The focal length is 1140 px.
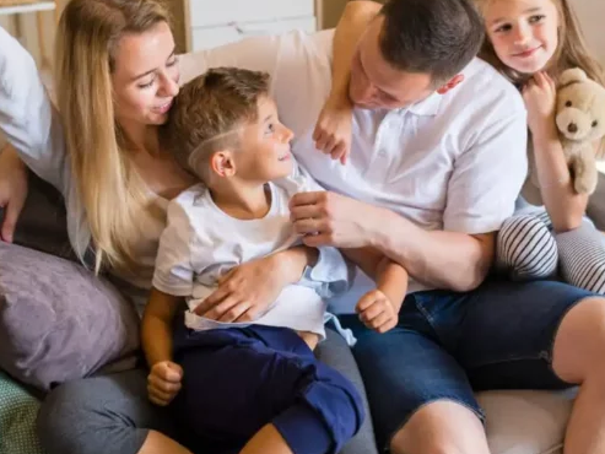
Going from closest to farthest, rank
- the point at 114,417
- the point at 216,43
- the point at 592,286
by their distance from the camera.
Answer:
the point at 114,417
the point at 592,286
the point at 216,43

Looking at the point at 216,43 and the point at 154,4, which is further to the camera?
the point at 216,43

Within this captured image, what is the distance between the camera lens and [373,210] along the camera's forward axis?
5.43 ft

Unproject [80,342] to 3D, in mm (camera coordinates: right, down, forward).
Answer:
(-299, 156, 1536)

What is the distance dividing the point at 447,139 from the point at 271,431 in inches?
21.6

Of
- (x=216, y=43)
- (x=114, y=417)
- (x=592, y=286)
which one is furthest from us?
(x=216, y=43)

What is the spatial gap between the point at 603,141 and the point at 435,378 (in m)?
0.60

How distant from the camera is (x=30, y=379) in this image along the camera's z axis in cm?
152

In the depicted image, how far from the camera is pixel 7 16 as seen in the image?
3.42 m

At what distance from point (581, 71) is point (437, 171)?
0.31 meters

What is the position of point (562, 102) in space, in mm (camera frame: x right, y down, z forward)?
(415, -199, 1821)

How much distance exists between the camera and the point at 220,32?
3299 millimetres

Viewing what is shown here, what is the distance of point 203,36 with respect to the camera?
328cm

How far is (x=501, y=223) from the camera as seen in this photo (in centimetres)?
174

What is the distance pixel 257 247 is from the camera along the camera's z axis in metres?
1.63

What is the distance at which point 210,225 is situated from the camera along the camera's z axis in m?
1.62

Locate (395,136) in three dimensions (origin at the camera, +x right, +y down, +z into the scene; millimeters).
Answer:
(143, -139, 1748)

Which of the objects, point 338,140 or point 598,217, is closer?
point 338,140

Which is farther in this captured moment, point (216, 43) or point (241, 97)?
point (216, 43)

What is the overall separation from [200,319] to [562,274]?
0.58 metres

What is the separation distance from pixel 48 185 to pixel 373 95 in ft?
1.69

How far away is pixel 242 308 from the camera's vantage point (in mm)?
1555

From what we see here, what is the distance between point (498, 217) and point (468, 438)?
1.26ft
